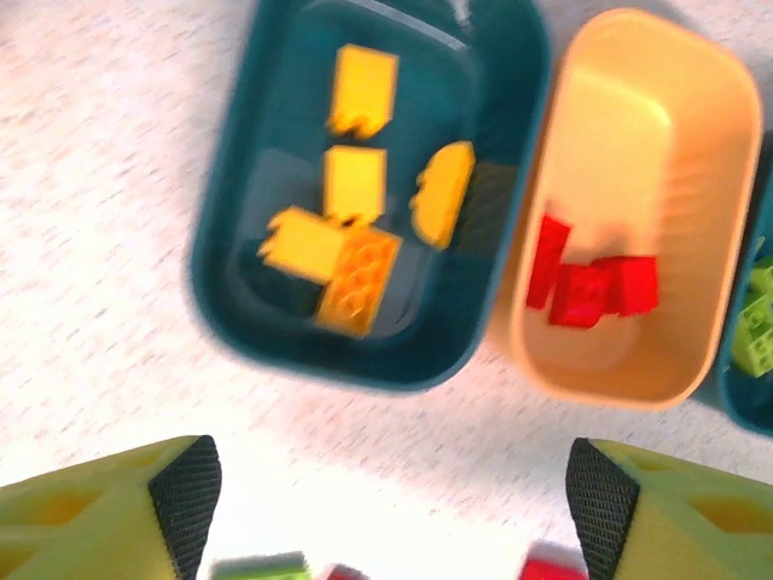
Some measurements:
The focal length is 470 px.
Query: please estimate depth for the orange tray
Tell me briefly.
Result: Its depth is about 35.8 cm.
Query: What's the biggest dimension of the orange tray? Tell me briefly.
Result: 24.6 cm.
